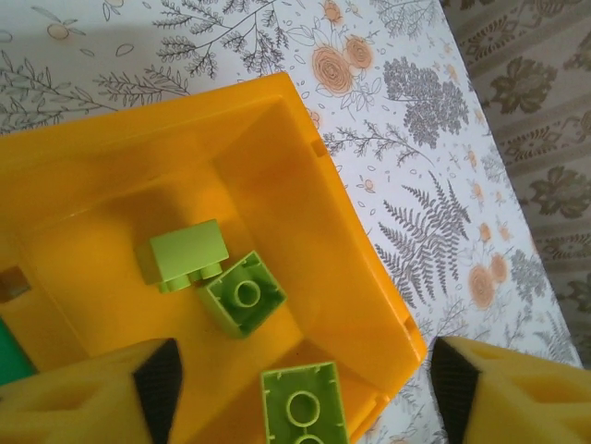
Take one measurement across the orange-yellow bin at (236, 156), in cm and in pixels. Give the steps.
Actual span: about 12.3 cm
Opposite edges: (9, 327), (370, 245)
Apparent span = sqrt((370 - 9)^2 + (327 - 245)^2) = 370 px
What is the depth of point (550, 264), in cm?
47.6
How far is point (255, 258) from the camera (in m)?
0.18
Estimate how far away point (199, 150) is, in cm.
16.3
